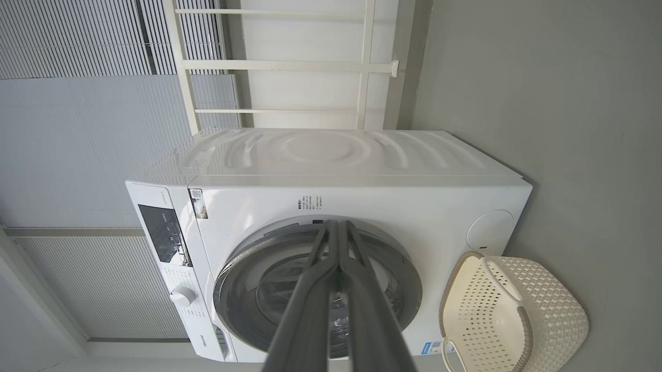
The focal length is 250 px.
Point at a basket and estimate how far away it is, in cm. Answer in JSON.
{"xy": [548, 310], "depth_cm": 37.6}
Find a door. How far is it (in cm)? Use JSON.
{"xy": [248, 274], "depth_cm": 51.3}
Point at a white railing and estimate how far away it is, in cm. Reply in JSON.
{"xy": [289, 66], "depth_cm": 100.8}
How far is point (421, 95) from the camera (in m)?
0.996
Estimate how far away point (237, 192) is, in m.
0.460
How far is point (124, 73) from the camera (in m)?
1.144
